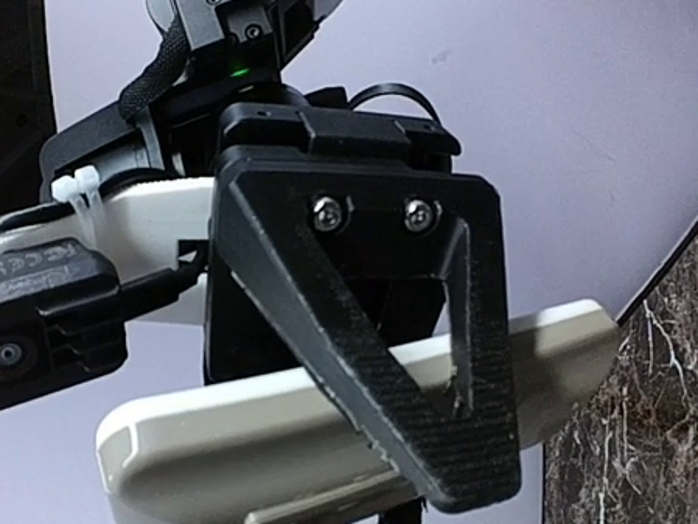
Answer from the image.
Input: The surface at (x=540, y=482) nearer to the lens than the surface at (x=229, y=475)?
Output: No
Input: Does the surface at (x=462, y=241) lie farther from the camera than the surface at (x=678, y=456)?
Output: No
Input: Is the surface at (x=112, y=72) more than 30 centimetres from where the picture was taken?
Output: Yes
Input: What's the range from the camera to the surface at (x=59, y=207), in centimeters? Round it. Say it as you would aloud.
Output: Twelve centimetres
Input: Find the depth of the surface at (x=195, y=146). Report lengths in centimeters. Round it. Say it as you would aloud.
Output: Twenty-two centimetres
Input: What's the straight distance from the surface at (x=229, y=475) over to the surface at (x=195, y=146), in centimeters? Round it. Say it as you would aloud.
Output: Seventeen centimetres
